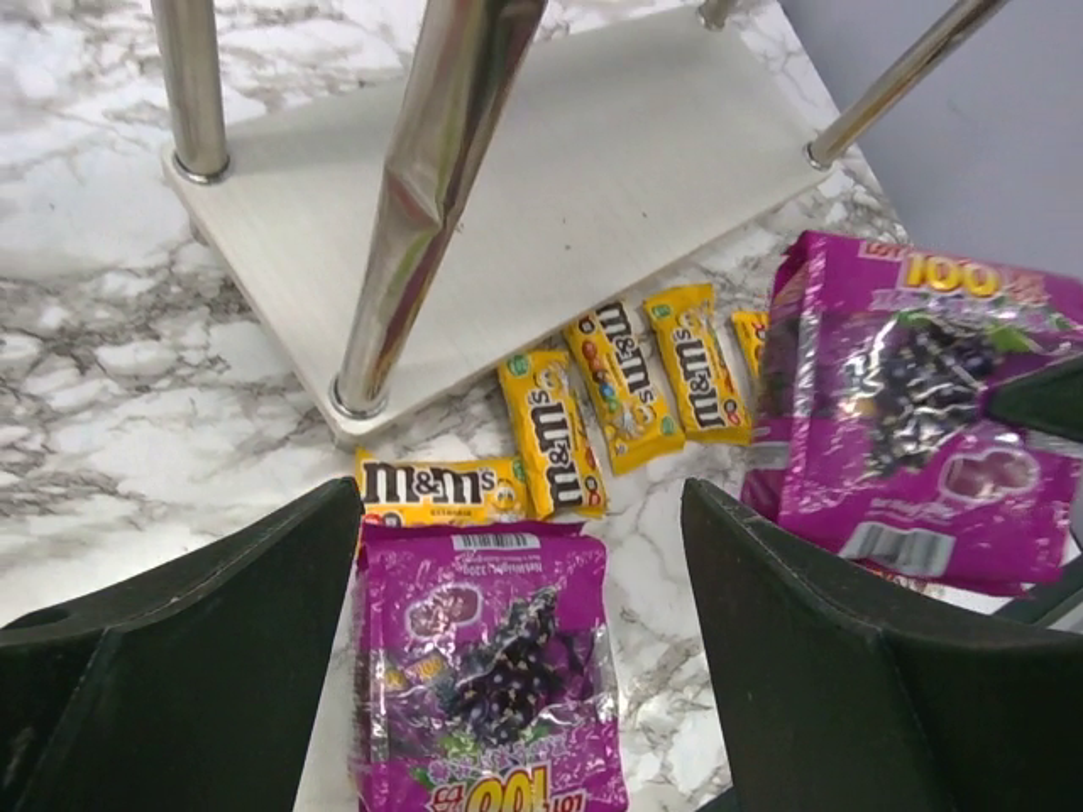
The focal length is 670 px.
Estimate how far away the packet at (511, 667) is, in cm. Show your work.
Physical size ~ 13.2 cm
Endpoints: (357, 667), (611, 667)
Size in pixels = 611 - 357 = 254 px
Depth = focal length * physical size / size in pixels = 670 * 13.2 / 254 = 34.8 cm
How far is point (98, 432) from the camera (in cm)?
36.0
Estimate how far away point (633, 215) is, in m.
0.474
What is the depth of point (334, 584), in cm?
13.6
